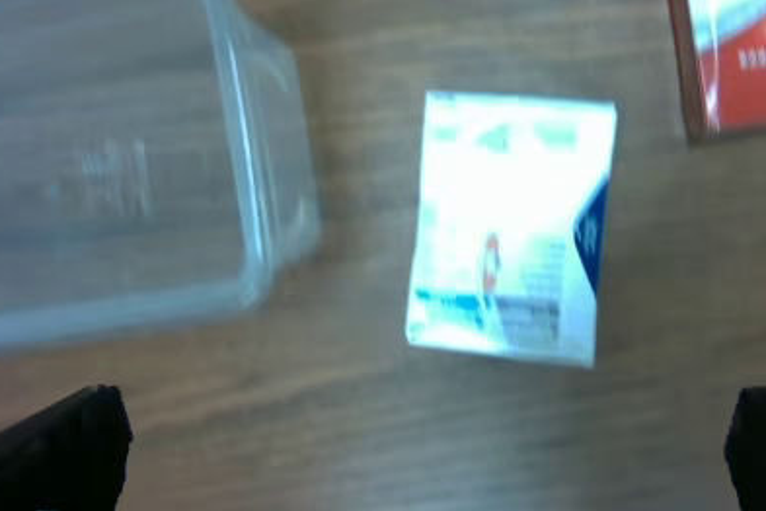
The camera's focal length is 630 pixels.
(1) Tell the distance of the fingers tips to the container near (59, 194). Give it in centimeters. Answer in a sentence.
Solution: The straight-line distance between the gripper tips and the container near (59, 194) is 32.0 cm.
